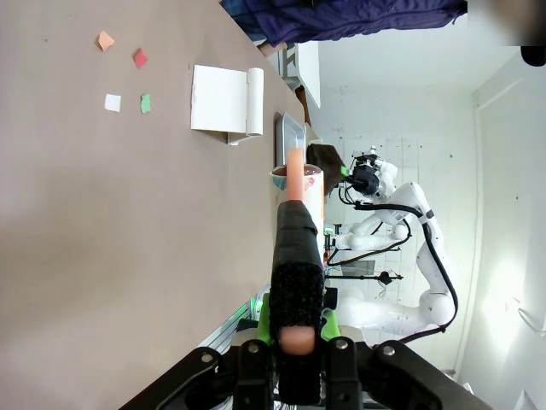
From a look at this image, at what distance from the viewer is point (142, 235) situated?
1.110 ft

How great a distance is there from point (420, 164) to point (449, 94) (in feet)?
3.643

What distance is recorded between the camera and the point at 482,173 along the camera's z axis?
11.302 feet

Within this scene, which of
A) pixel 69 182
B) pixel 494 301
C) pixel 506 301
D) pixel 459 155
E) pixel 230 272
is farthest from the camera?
pixel 459 155

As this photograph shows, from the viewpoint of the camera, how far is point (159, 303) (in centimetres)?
36.7

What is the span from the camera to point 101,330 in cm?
26.6

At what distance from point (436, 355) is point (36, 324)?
4859mm

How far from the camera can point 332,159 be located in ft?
3.075

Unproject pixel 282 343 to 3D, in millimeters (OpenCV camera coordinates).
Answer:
(3, 45, 98)

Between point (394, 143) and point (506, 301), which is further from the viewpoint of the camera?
point (394, 143)

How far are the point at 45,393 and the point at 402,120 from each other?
4.422m

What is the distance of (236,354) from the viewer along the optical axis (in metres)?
0.097

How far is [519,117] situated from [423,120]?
148.2cm

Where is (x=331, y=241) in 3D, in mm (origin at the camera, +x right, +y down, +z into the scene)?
(460, 251, 2421)

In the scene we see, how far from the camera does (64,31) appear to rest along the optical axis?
0.663 feet

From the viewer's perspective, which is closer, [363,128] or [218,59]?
[218,59]

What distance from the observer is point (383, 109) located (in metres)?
3.968

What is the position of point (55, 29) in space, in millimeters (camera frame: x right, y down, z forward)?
(-194, -160, 192)

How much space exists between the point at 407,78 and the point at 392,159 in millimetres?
1122

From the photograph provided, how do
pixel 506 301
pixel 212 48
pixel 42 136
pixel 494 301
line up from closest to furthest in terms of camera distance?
pixel 42 136
pixel 212 48
pixel 506 301
pixel 494 301

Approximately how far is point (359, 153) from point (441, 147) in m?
1.160

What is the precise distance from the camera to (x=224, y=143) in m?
0.548
